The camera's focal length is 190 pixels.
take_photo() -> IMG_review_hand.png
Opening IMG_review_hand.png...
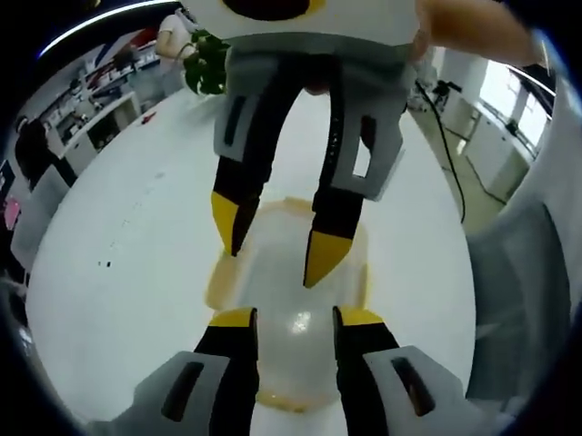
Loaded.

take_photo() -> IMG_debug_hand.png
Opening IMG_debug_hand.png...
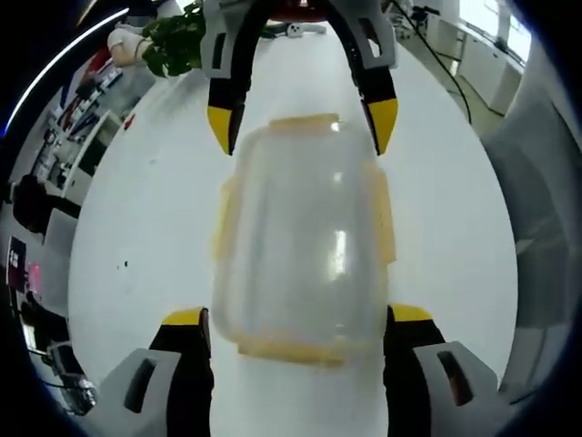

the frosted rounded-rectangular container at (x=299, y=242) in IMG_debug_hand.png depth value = 7.4 inches
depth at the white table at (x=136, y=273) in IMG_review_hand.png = 8.0 inches
